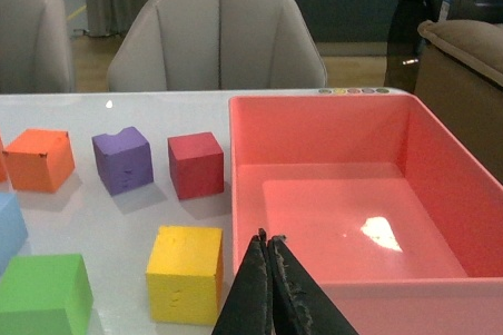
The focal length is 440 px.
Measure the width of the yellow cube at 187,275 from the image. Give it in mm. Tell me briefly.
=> Side to side, the width of the yellow cube at 187,275 is about 63 mm.
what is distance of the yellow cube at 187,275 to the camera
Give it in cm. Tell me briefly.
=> The estimated depth of the yellow cube at 187,275 from the camera is 36.4 cm.
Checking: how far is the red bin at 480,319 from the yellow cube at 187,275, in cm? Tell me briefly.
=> Going straight from the red bin at 480,319 to the yellow cube at 187,275 covers 22.2 cm.
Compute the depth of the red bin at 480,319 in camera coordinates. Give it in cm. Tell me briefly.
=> Measured from the camera, the red bin at 480,319 is 32.2 cm away.
